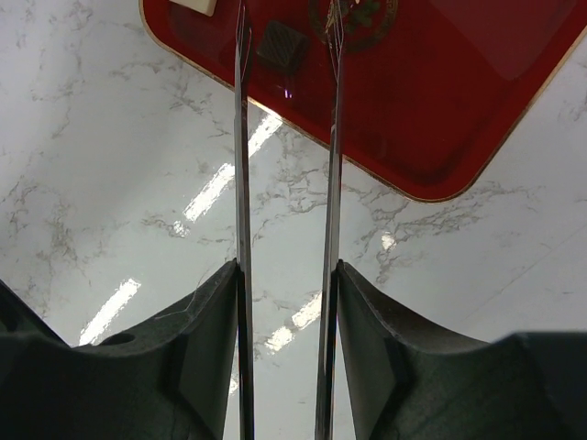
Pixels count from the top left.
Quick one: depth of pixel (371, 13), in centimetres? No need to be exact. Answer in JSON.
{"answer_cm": 22}
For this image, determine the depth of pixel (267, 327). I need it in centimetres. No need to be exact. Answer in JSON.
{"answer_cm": 28}
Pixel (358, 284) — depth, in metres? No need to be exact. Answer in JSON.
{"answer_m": 0.12}
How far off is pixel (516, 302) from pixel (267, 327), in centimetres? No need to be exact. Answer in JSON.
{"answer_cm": 18}
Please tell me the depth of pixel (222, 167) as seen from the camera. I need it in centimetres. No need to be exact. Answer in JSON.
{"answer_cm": 26}
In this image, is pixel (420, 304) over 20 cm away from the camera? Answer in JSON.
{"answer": true}
